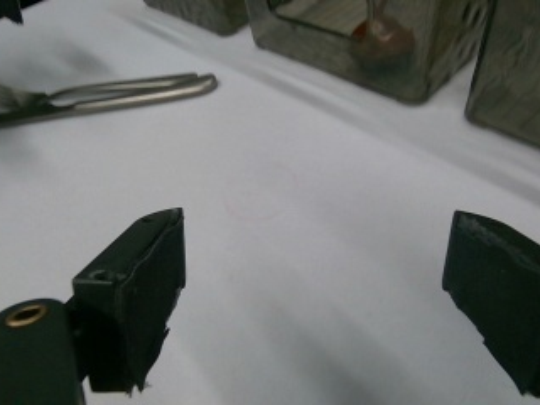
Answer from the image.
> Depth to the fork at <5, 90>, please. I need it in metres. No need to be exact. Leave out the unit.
0.31
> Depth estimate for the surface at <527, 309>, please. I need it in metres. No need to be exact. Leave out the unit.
0.07
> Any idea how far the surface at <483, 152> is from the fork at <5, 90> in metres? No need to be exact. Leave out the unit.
0.36
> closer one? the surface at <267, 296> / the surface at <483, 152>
surface at <267, 296>
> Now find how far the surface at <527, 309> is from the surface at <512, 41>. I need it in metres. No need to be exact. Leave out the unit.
0.13
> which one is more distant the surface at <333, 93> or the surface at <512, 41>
surface at <333, 93>
